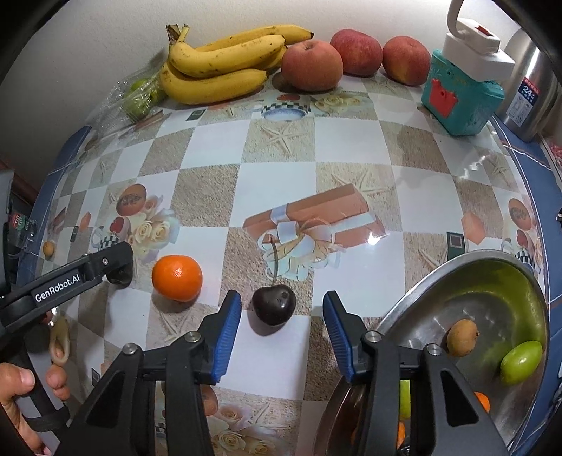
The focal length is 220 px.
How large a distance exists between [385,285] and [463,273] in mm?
58

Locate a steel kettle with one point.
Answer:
(530,87)

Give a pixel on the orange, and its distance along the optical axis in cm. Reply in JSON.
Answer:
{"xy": [177, 278], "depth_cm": 12.6}

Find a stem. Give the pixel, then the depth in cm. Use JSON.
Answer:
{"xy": [275, 261], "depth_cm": 15.2}

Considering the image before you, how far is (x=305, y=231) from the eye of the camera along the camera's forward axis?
15.6 centimetres

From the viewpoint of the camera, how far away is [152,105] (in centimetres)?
25.2

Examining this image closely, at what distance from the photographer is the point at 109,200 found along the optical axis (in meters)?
0.21

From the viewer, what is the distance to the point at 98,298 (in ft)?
0.55

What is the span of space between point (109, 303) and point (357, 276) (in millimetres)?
232

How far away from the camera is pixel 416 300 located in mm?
99

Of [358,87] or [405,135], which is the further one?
[358,87]

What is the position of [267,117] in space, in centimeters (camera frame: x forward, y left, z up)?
(20.0, 1.3, 13.1)

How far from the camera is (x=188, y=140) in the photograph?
0.21 metres

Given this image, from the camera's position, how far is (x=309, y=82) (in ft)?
0.62

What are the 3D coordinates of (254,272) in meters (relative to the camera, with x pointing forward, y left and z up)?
(0.152, 0.018, -0.022)

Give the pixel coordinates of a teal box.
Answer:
[459,94]

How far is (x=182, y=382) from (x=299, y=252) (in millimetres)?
116

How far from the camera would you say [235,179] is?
180 mm

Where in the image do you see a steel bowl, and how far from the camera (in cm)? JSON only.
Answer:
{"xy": [421, 297], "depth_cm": 10.0}

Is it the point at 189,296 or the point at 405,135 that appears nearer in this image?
the point at 189,296

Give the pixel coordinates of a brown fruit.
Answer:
[463,337]

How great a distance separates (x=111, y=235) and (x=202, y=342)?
20.2 centimetres

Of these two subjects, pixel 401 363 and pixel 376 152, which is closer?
pixel 401 363
